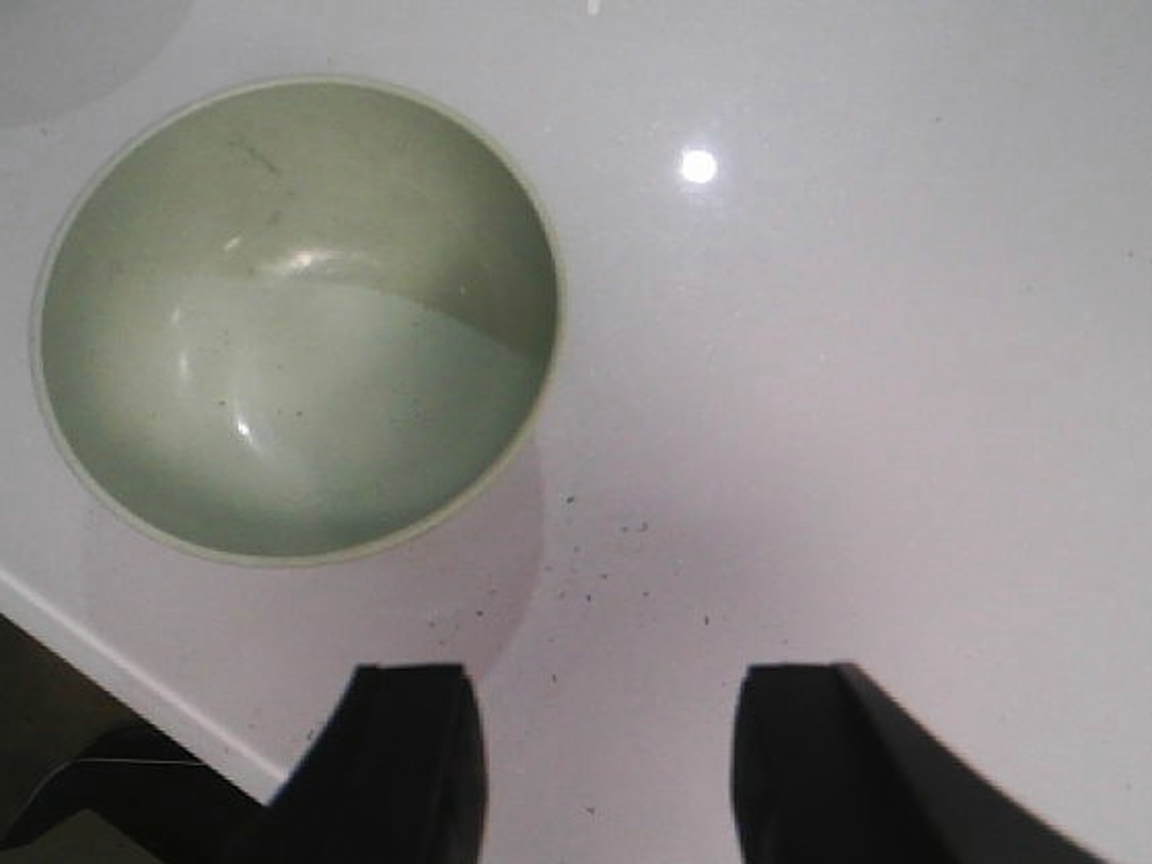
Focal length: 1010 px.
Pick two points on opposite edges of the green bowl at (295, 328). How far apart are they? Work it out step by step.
Physical span ≈ 12.7 cm
Edges: (36, 320), (556, 320)
Apparent span = 556 - 36 = 520 px
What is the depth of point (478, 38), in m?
0.349
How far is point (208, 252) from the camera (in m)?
0.292
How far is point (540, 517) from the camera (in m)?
0.304
